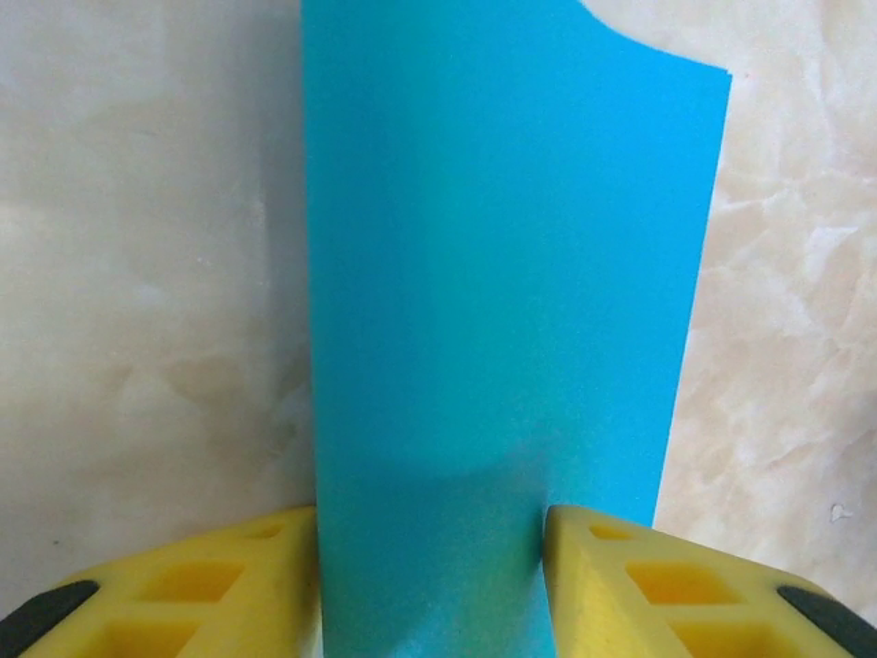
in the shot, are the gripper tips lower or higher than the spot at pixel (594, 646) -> Higher.
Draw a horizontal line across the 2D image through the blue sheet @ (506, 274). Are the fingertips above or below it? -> Below.
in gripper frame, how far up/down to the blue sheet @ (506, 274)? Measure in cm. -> Up: 4.3 cm.
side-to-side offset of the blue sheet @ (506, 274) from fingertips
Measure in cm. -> Right: 1.1 cm.
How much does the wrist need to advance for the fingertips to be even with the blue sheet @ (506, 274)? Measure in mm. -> Around 12 mm.
